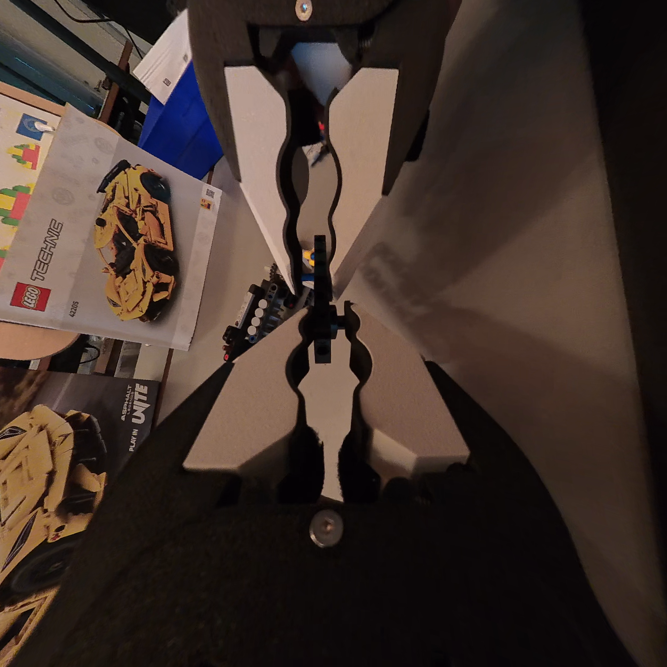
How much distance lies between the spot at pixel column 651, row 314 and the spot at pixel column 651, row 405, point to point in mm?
About 33 millimeters

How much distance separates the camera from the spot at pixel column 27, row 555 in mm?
About 307 millimeters

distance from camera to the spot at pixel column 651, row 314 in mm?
About 104 millimeters

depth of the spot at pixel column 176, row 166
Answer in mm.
About 515 millimeters

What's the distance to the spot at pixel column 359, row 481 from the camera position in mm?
About 178 millimeters

